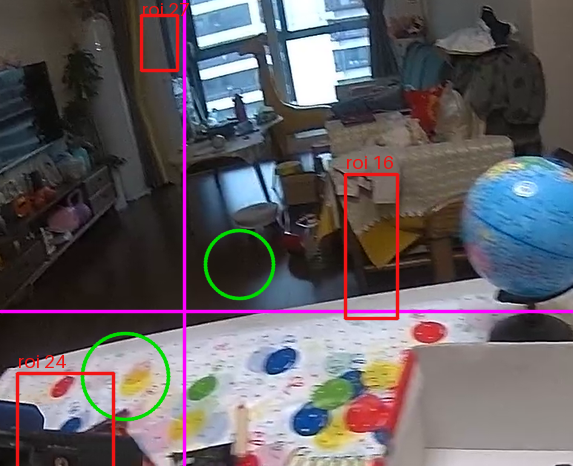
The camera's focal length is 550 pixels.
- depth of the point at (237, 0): 479 centimeters
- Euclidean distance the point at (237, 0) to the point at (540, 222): 490 centimeters
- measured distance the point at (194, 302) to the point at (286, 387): 213 centimeters
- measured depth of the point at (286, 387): 59 centimeters
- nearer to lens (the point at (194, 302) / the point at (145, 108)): the point at (194, 302)
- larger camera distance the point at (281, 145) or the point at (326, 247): the point at (281, 145)
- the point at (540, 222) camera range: 45 centimeters
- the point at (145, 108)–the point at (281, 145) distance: 135 centimeters
